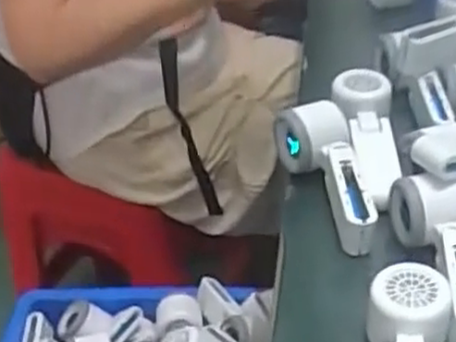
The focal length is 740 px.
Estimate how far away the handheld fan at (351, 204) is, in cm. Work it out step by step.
Opposite edges: (301, 105), (353, 257)
True span: about 13.9 cm
Span in the image = sqrt((353 - 301)^2 + (257 - 105)^2) = 161 px
Distance = focal length * true span / span in the image = 740 * 13.9 / 161 = 63.9 cm
